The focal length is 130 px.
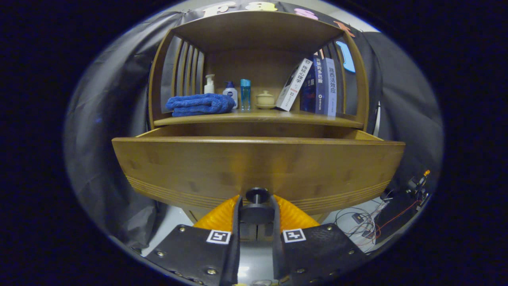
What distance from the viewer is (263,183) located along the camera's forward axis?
138 millimetres

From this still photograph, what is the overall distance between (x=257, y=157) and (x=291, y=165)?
36mm

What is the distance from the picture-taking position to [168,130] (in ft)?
0.910

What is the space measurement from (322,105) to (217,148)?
409 mm

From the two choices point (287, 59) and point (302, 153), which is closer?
point (302, 153)

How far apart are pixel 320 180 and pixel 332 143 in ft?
0.172

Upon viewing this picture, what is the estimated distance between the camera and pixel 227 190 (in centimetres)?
14.4

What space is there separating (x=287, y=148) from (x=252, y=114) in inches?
6.76

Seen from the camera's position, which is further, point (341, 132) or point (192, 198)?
point (341, 132)

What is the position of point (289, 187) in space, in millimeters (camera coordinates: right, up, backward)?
(38, -52, -140)

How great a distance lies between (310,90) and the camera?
0.405m

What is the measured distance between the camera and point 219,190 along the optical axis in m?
0.144

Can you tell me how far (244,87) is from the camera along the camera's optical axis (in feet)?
1.466

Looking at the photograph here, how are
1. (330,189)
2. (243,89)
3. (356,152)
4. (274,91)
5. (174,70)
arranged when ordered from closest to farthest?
(356,152) < (330,189) < (174,70) < (243,89) < (274,91)

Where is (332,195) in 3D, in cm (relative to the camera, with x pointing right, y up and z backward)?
(10.5, -7.6, -14.6)

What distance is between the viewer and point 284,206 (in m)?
0.114

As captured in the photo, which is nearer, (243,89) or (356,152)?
(356,152)

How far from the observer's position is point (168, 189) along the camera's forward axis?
0.151 meters

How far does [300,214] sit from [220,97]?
311 mm

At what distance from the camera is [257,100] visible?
0.471m

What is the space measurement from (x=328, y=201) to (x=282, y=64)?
0.630m

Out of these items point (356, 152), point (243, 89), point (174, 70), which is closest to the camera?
point (356, 152)

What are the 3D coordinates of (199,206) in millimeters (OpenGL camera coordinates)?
(-80, -93, -154)
